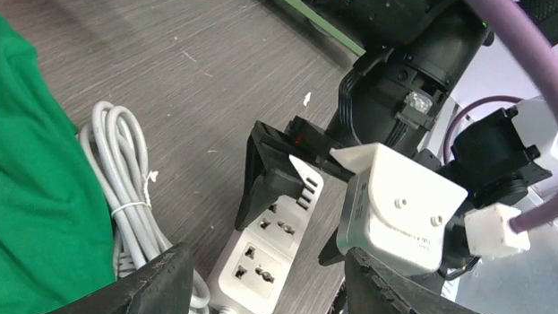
Q: By how much, and which way, is the white power strip off to the side of the gripper?
A: left 0.6 inches
Q: How much left-right adjustment before the fingers are lined up with the green cloth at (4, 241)?
A: left 5.7 inches
Q: In the direction the gripper is pointing, how far off is the green cloth?
A: about 1.5 inches
Q: Determine if the end effector, advanced 4.1 inches along its pointing direction, would still be short of the white power strip.
A: no
